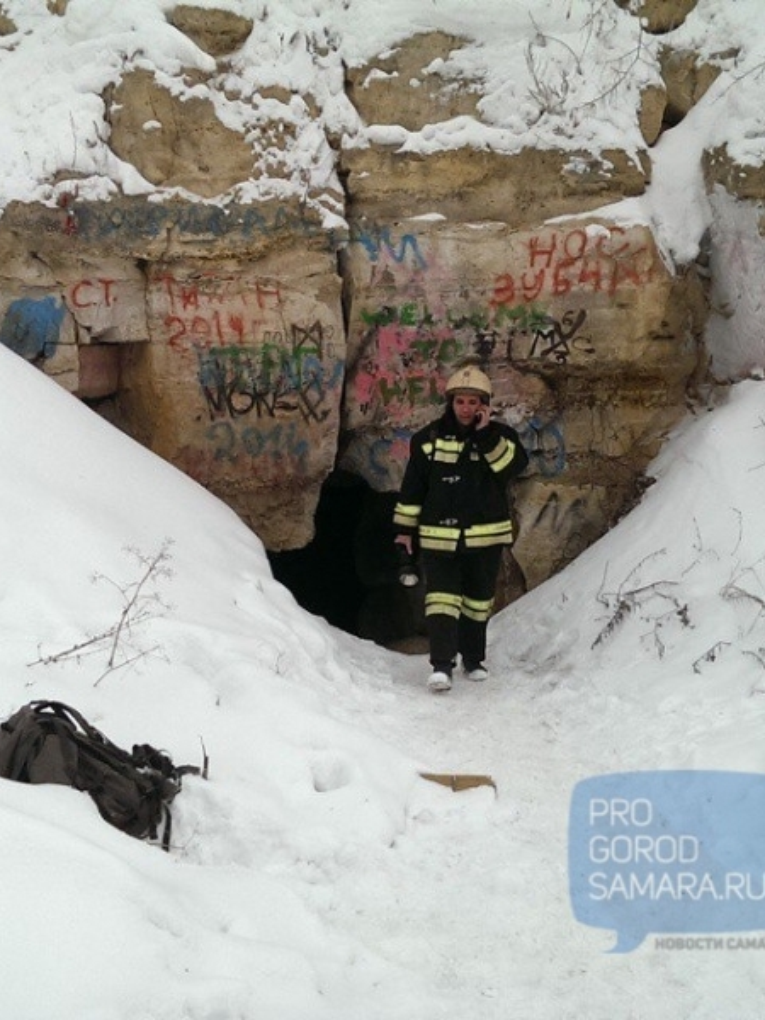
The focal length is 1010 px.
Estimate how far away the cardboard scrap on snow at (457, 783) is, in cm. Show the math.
Edge pixels: (423, 779), (496, 783)
Physical size ≈ 27.3 cm
Size in pixels = sqrt((496 - 423)^2 + (783 - 779)^2) = 73 px
Depth = focal length * physical size / size in pixels = 1010 * 27.3 / 73 = 377.7 cm
